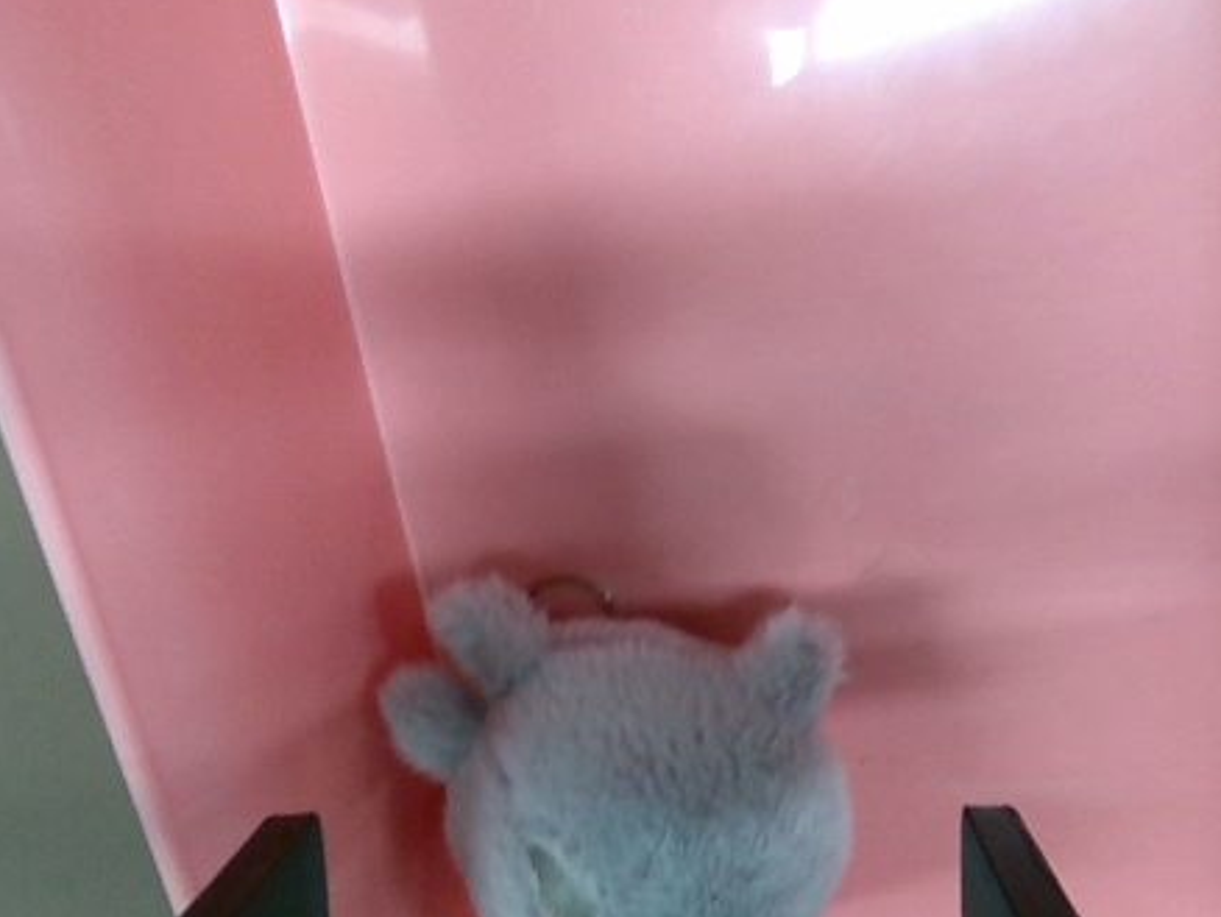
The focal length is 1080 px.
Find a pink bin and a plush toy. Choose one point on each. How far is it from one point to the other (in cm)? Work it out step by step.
Pink bin: pixel (1002, 210), depth ≈ 22.8 cm
Plush toy: pixel (648, 806), depth ≈ 21.2 cm
Difference in the image plane ≈ 14.1 cm
Depth difference = 22.8 - 21.2 = 1.6 cm
Straight-line distance = √(difference in the image plane² + depth difference²) = √(14.1² + 1.6²) = 14.2 cm
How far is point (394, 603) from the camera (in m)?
0.26
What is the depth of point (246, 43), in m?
0.22
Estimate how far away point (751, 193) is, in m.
0.23
